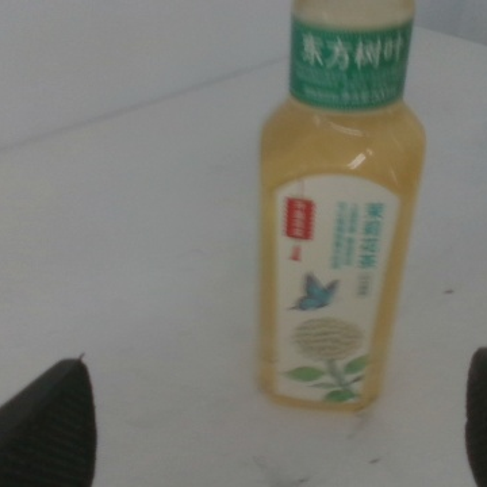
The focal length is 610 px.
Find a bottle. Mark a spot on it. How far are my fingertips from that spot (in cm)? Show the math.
Where the fingertips would meet: at (282, 394), depth ≈ 11.9 cm
Bottle: at (342, 142), depth ≈ 20.5 cm
Ahead = object depth − fingertip depth = 20.5 − 11.9 = 8.6 cm
Right of the fingertips ≈ 2.3 cm
Down from the fingertips ≈ -6.4 cm
Straight-line distance = √(ahead² + right² + down²) = √(8.6² + 2.3² + (-6.4)²) = 11.0 cm
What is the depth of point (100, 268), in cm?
37.4
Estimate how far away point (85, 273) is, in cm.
37.0
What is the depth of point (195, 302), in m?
0.35
